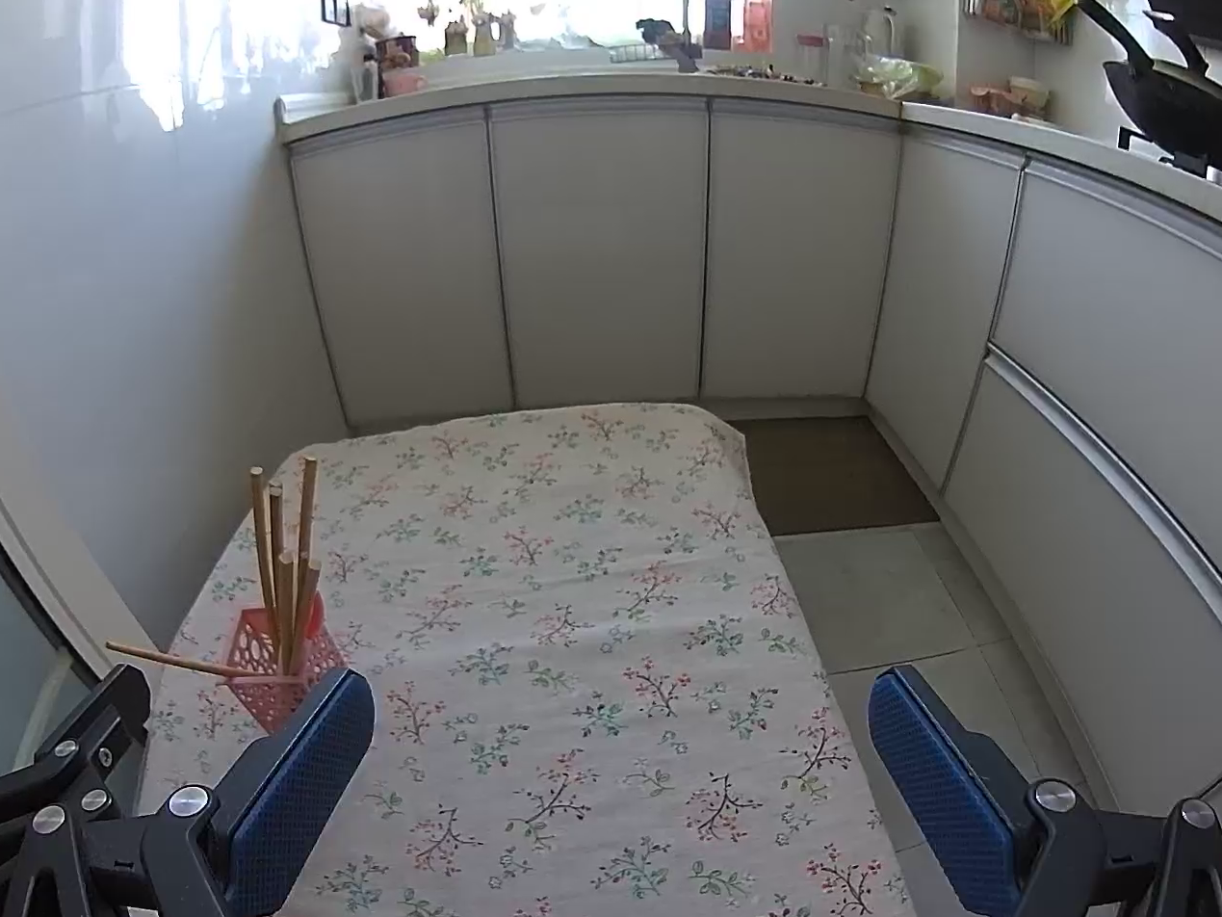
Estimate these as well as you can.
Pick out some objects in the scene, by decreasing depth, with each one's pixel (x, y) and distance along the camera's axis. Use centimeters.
1. brown floor mat: [810, 475], 121.6 cm
2. pink plastic basket: [271, 696], 35.8 cm
3. wooden chopstick: [309, 570], 28.8 cm

